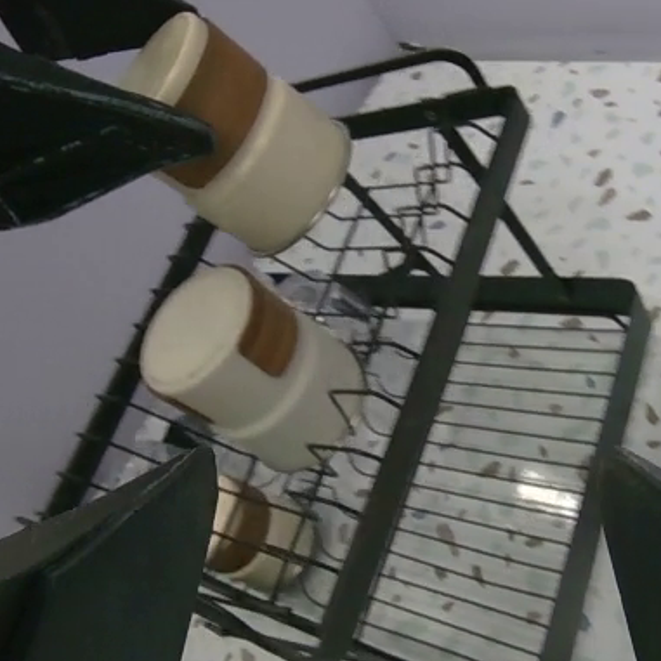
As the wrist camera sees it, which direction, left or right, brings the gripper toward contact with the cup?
Left
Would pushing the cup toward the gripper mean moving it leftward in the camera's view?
No
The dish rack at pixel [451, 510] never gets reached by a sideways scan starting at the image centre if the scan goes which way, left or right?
Left
